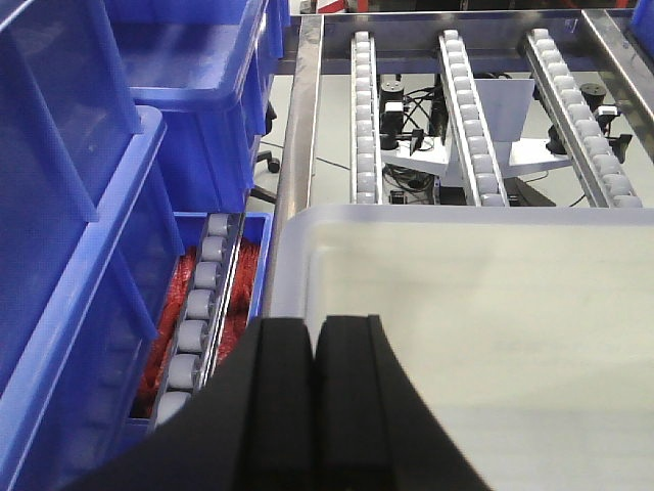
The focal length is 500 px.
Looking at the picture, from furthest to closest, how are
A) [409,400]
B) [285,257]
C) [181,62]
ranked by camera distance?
[181,62]
[285,257]
[409,400]

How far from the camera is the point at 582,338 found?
0.32 m

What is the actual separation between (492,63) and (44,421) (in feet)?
2.78

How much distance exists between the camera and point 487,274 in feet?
0.92

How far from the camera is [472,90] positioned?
749mm

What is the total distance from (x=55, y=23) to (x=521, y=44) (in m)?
0.78

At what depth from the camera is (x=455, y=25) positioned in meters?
0.85

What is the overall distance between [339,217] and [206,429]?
0.643ft

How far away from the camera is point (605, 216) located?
0.871ft

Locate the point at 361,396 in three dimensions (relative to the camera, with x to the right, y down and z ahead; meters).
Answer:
(0.008, 0.030, 0.087)

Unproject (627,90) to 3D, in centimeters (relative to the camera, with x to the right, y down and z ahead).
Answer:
(44.3, -18.6, 71.4)

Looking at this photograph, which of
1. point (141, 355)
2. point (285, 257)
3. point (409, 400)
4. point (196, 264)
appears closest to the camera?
point (409, 400)

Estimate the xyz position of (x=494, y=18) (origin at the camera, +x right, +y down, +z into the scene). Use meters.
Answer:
(0.300, -0.336, 0.841)

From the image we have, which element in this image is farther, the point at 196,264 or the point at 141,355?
the point at 196,264

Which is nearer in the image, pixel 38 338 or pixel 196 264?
pixel 38 338

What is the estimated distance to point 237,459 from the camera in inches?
2.70

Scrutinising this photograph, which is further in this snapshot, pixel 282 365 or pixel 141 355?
pixel 141 355

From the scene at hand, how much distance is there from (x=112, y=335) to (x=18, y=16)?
0.743ft

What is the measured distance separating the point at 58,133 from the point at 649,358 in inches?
15.66

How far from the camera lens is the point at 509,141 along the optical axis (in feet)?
4.04

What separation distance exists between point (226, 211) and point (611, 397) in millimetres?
405

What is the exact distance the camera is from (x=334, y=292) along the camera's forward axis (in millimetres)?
291

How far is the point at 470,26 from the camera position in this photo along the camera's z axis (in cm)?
85.6
